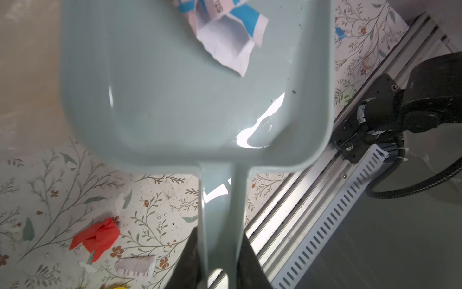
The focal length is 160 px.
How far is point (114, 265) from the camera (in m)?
0.262
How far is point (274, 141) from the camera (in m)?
0.095
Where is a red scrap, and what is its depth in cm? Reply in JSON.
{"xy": [96, 239], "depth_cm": 24.5}
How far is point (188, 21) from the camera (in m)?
0.076
